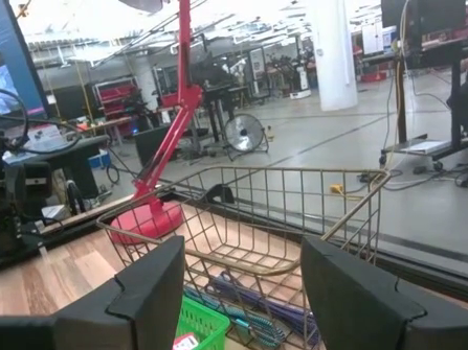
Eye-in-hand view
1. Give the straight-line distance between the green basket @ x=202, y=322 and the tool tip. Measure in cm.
23.9 cm
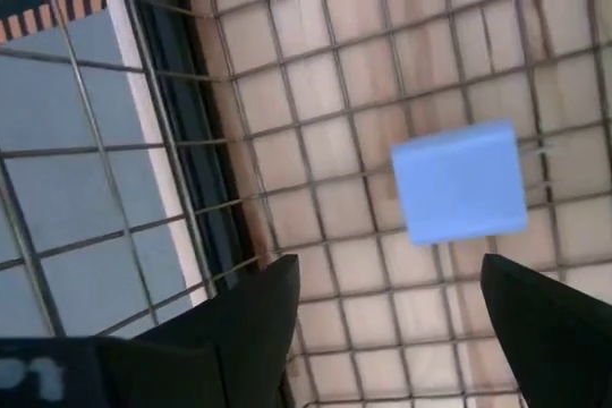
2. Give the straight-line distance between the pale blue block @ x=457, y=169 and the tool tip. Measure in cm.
4.9 cm
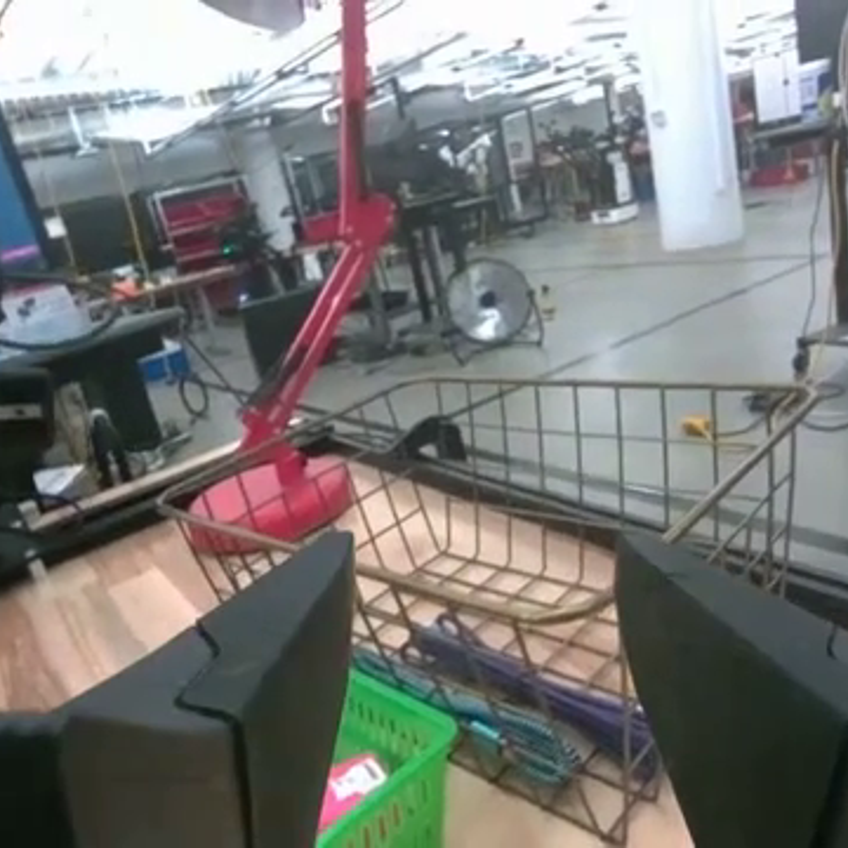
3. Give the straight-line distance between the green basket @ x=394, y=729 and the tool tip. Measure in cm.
24.0 cm
